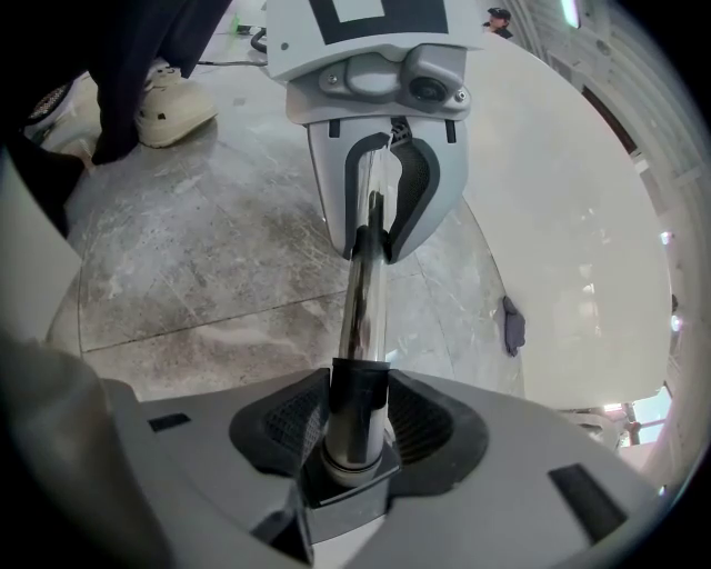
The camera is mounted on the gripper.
The 3D distance between the spot at (336, 335) and the spot at (228, 239) comes to 5 inches.
The spot at (228, 239) appears at a camera distance of 5 inches.
A string stretched from the spot at (206, 295) to the spot at (490, 221) would measure 28 inches.
Looking through the camera, the spot at (206, 295) is about 4 inches away.
The distance between the lens and the spot at (303, 346) is 5 inches.
The depth of the spot at (431, 357) is 8 inches.
Of the spot at (490, 221) and the spot at (216, 312), nearest the camera position is the spot at (216, 312).
